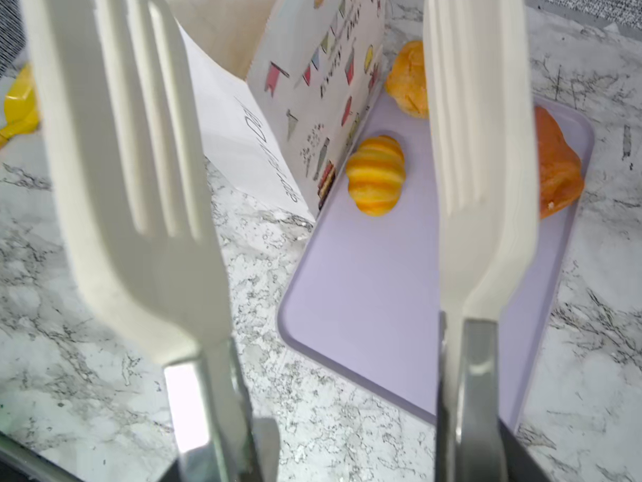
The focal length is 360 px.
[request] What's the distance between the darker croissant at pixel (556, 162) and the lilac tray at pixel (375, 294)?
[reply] 0.238m
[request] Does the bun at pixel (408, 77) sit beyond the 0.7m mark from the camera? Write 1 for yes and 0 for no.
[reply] 0
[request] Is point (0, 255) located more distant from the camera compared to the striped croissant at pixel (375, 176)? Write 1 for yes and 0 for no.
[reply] 1
